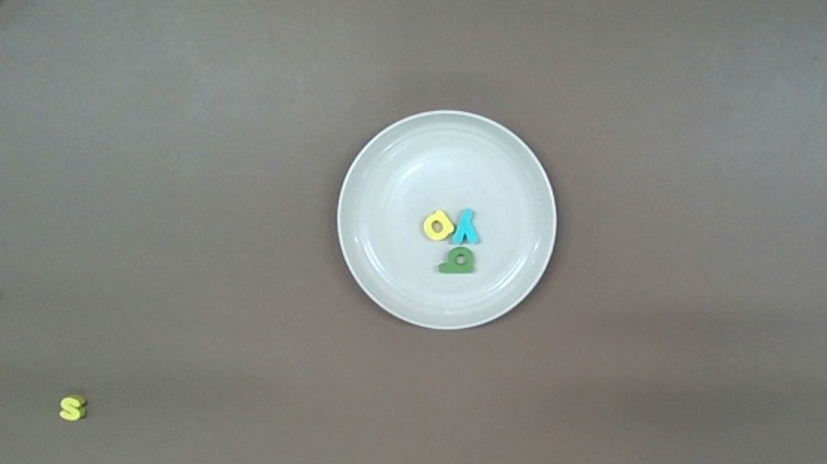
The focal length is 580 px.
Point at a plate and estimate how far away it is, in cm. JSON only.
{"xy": [447, 202], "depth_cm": 54.0}
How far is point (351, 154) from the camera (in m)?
0.535
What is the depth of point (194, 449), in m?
0.601
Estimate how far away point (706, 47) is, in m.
0.517
